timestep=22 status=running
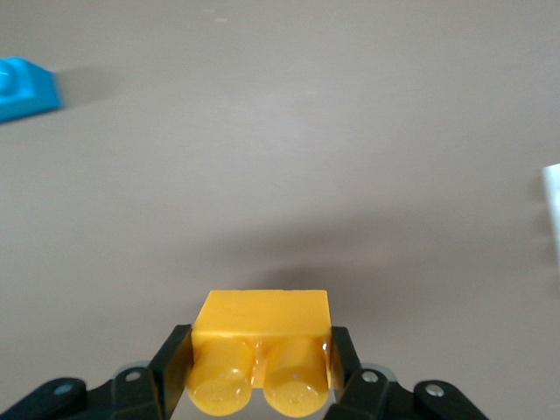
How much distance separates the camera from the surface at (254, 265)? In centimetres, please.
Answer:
31.9cm
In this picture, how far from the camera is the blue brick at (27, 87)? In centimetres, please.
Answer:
26.6cm
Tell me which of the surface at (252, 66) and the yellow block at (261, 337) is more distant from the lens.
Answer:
the surface at (252, 66)
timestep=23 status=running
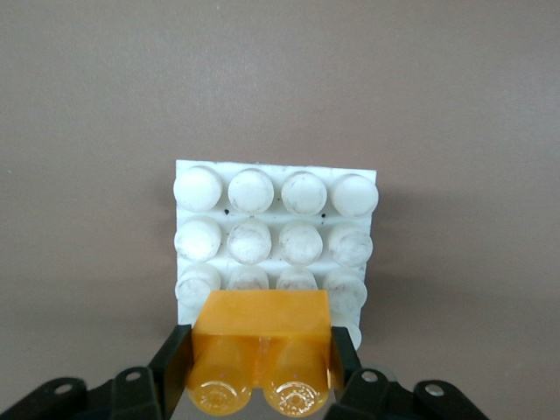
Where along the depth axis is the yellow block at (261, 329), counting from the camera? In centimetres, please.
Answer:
14.6cm
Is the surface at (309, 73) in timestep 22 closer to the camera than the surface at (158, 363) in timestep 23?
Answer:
no
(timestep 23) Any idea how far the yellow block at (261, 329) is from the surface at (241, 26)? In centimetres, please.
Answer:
17.0cm
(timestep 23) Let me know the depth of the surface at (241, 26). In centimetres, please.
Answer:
20.0cm
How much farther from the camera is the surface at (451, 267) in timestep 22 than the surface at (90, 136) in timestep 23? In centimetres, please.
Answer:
11.0cm
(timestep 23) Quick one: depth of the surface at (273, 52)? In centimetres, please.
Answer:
20.4cm
